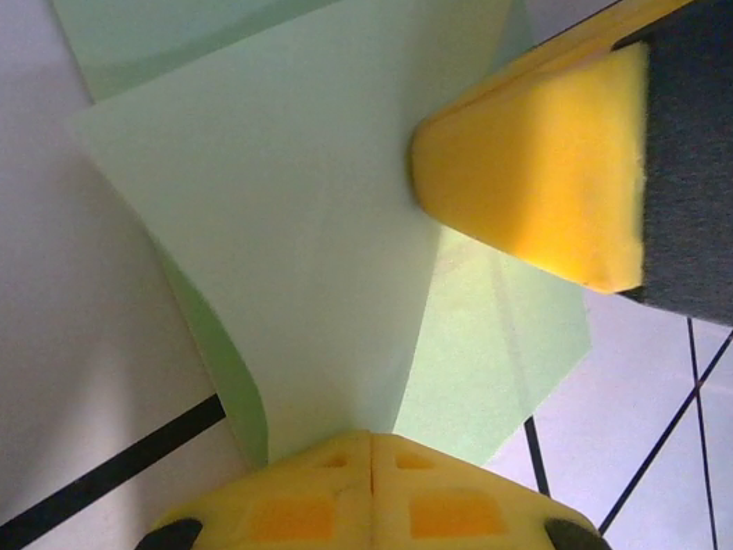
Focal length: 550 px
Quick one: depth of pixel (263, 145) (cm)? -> 8.0cm
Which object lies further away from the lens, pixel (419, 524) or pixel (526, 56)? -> pixel (526, 56)
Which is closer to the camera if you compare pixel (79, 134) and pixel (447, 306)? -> pixel (79, 134)
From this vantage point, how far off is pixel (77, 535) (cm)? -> 6.7cm
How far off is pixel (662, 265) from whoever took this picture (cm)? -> 7.5cm
